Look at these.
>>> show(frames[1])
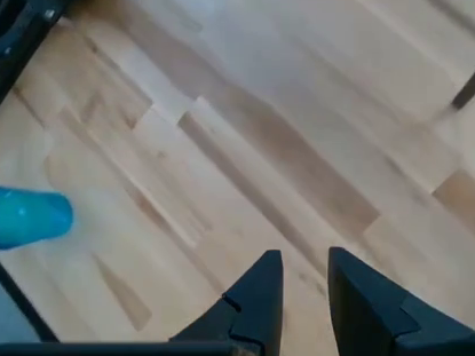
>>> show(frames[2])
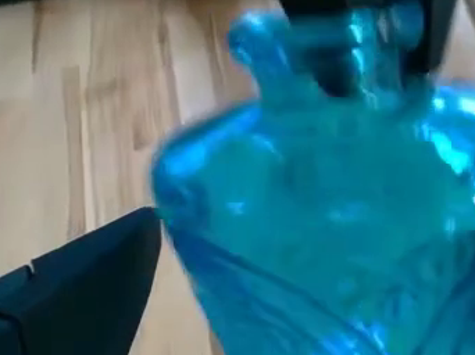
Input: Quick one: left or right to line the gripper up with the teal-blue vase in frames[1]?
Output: left
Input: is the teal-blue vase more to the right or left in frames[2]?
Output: right
